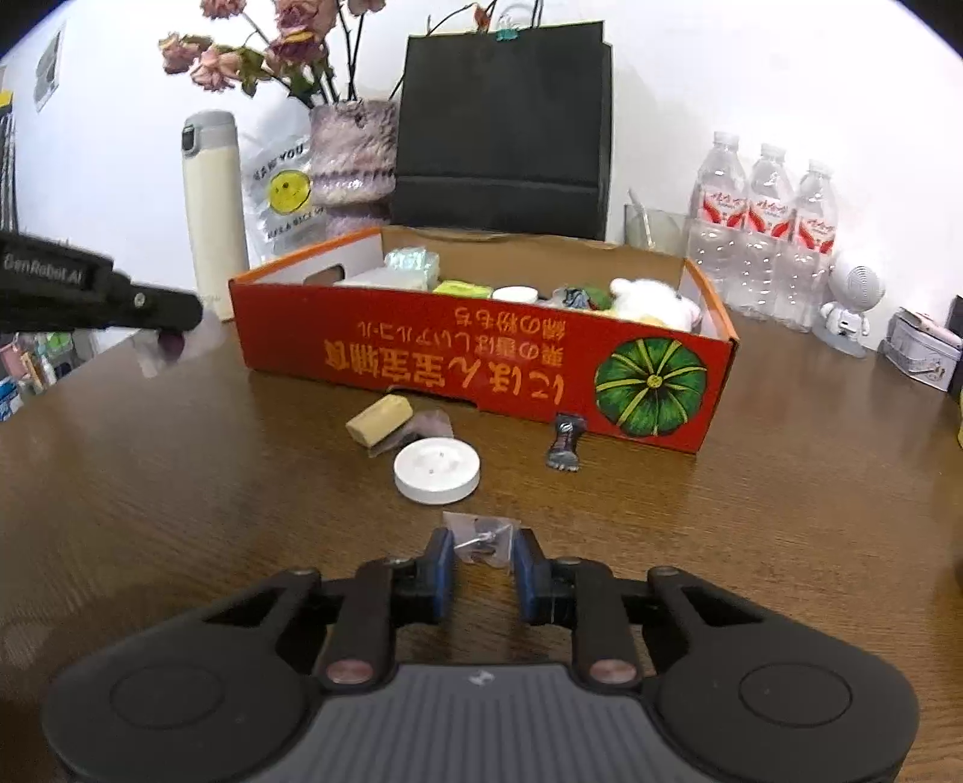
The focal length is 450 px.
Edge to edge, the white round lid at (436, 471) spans 40 mm.
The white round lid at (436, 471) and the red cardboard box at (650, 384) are 117 mm apart.
